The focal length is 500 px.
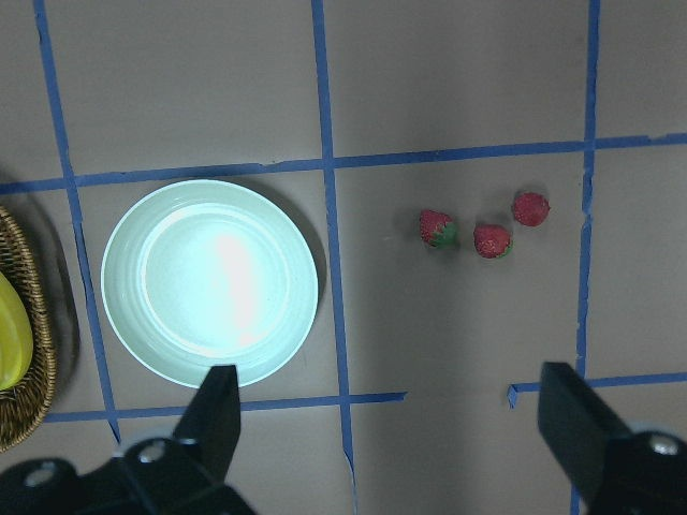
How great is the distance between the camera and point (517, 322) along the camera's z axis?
1.629 feet

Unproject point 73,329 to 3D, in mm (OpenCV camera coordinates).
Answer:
(-274, 74, 493)

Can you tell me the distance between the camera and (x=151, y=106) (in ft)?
1.47

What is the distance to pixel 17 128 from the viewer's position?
0.45 metres

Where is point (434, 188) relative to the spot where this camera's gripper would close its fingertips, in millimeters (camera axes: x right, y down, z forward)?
(65, -101, 307)

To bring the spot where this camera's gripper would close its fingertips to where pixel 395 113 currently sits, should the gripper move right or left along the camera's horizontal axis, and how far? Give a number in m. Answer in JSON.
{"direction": "right", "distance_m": 0.028}

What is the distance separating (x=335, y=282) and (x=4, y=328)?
11.78 inches

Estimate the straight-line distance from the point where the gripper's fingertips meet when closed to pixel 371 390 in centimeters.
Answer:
36.5

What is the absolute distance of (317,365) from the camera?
50.4cm

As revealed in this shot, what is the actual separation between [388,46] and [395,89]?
0.120ft

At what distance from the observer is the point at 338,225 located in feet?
1.55

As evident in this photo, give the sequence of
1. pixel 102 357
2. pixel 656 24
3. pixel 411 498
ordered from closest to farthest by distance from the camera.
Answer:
pixel 656 24
pixel 102 357
pixel 411 498

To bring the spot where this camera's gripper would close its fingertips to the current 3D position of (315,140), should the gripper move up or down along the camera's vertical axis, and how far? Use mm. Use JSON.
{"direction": "up", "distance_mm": 143}

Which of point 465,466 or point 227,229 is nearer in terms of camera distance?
point 227,229

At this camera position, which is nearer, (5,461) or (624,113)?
(624,113)

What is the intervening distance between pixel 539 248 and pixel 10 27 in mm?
515

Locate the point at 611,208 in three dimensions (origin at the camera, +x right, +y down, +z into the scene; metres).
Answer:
(0.244, -0.044, 0.472)

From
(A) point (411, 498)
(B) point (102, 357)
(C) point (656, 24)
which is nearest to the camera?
(C) point (656, 24)

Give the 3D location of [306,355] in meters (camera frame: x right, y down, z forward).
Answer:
(-0.045, 0.100, 0.501)

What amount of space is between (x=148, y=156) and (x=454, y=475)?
17.51 inches

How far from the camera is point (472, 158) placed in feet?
1.51

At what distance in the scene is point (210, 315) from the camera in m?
0.49

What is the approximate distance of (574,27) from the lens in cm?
43.6

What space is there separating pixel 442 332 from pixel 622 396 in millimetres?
200

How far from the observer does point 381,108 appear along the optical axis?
45.0 centimetres

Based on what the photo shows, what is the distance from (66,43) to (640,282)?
0.57 metres

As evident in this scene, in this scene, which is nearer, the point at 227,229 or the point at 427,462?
the point at 227,229
